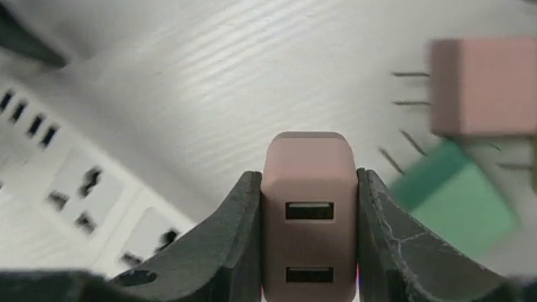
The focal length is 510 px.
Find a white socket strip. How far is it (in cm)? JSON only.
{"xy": [76, 173], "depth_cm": 24.8}
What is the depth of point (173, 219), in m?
0.24
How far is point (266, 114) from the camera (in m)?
0.26
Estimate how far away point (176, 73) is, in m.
0.27
